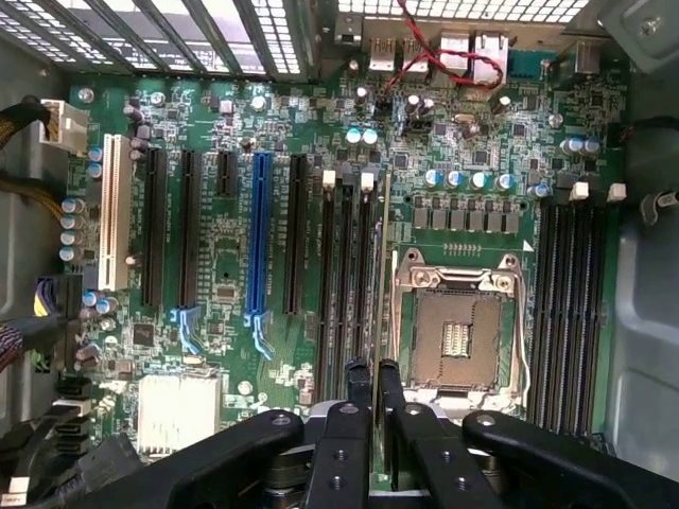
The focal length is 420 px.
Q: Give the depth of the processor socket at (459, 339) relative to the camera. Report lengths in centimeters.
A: 24.1
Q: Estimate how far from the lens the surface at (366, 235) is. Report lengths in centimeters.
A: 23.5
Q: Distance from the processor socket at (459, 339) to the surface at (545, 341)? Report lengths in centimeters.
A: 5.0
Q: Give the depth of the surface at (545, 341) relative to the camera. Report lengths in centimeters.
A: 24.0
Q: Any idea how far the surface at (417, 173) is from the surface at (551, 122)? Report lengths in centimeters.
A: 8.2
